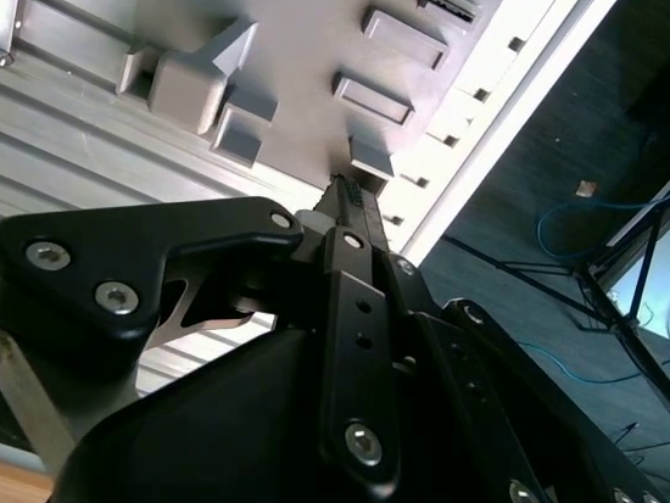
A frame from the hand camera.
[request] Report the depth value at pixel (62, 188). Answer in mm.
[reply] 393 mm
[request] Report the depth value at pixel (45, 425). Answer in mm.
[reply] 70 mm
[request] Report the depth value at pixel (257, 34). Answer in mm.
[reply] 322 mm
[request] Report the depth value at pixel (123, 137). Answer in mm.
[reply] 369 mm
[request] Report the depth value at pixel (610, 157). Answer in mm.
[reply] 1259 mm
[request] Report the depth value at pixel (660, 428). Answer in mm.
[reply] 1843 mm
